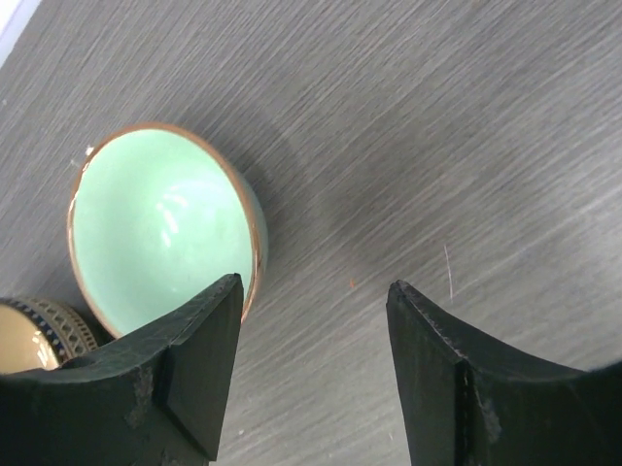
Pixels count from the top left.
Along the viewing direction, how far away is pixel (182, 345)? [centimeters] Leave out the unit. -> 8.7
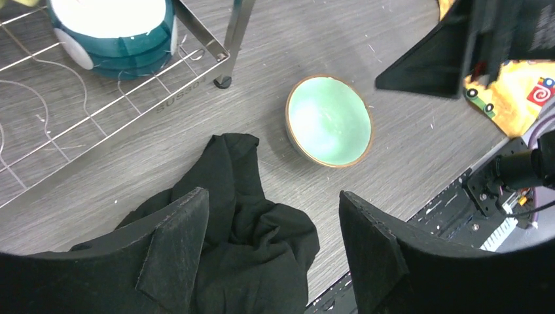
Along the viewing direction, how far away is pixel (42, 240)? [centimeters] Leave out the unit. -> 27.1
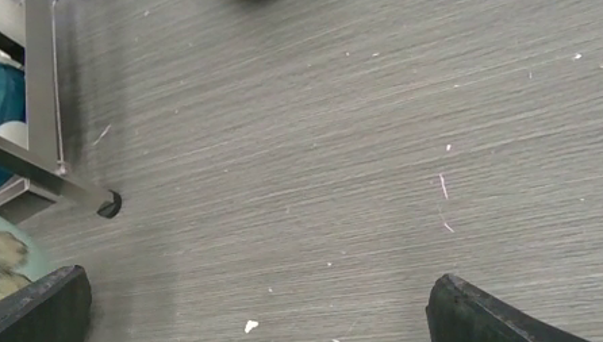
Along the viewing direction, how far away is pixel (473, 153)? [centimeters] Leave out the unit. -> 35.7
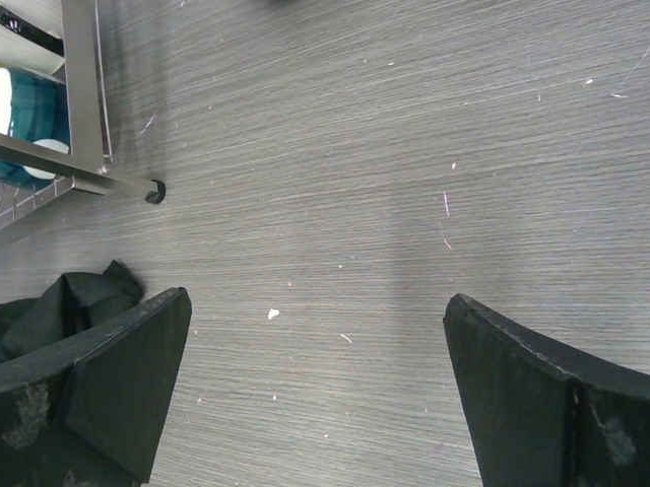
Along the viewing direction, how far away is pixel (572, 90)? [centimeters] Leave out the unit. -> 25.5
